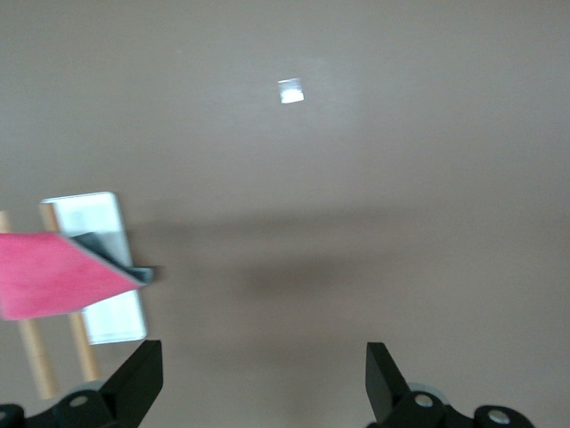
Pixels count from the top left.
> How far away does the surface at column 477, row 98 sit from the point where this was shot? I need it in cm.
I'd estimate 47.9 cm.
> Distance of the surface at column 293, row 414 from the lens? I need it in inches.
About 23.1 in from the camera.
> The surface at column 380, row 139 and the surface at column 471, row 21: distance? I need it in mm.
I'd say 193 mm.
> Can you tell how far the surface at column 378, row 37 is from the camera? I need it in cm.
The camera is 46.7 cm from the surface at column 378, row 37.
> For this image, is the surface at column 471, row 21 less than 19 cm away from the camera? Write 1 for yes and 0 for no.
0
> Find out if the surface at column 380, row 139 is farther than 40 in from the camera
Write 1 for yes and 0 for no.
0
